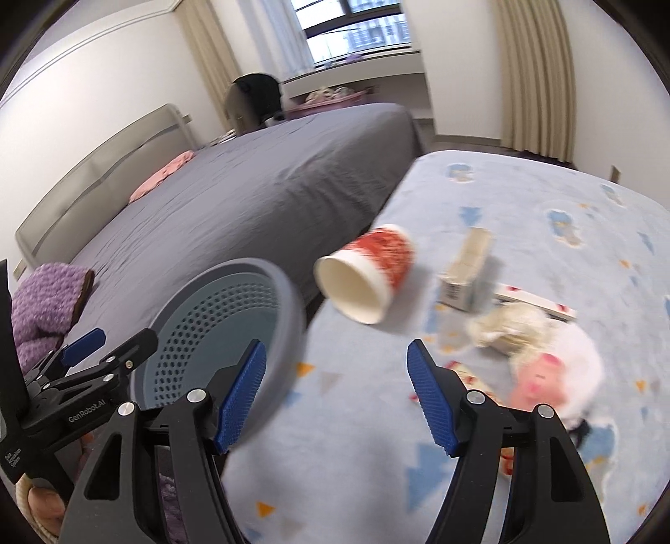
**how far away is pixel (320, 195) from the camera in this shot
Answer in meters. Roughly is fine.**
Depth: 0.58 m.

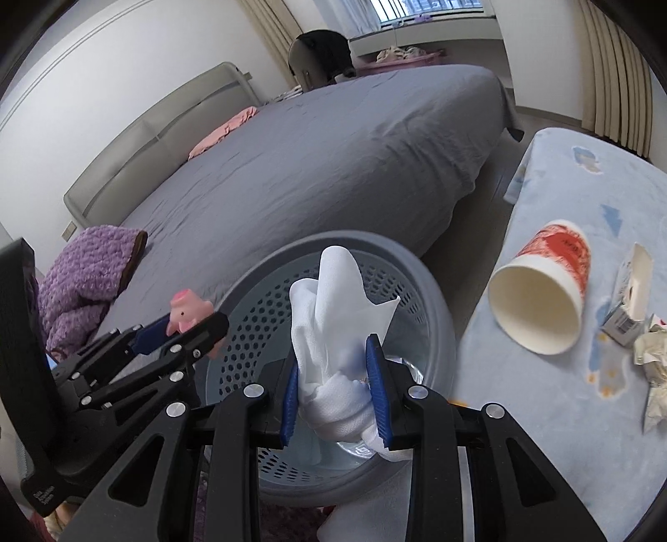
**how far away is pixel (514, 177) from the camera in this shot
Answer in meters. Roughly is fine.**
Depth: 0.40 m.

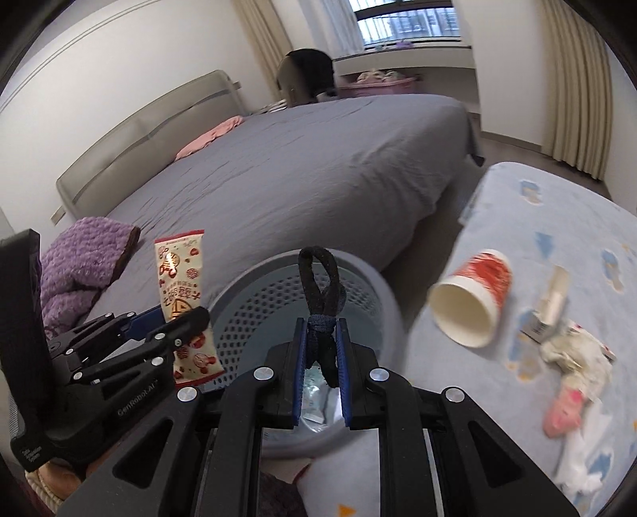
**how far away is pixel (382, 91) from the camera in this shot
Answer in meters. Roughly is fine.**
Depth: 1.61 m.

